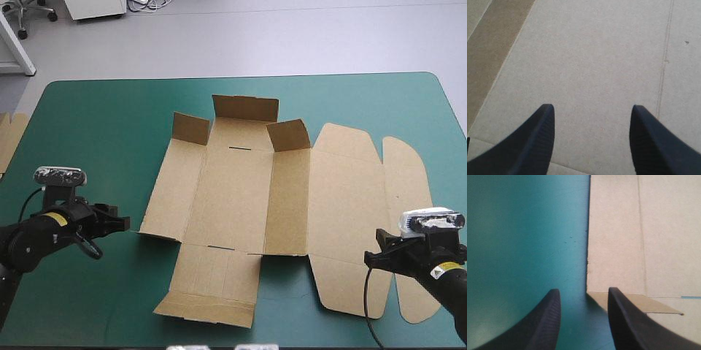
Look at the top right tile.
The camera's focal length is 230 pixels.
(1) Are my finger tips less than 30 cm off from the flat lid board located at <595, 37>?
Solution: yes
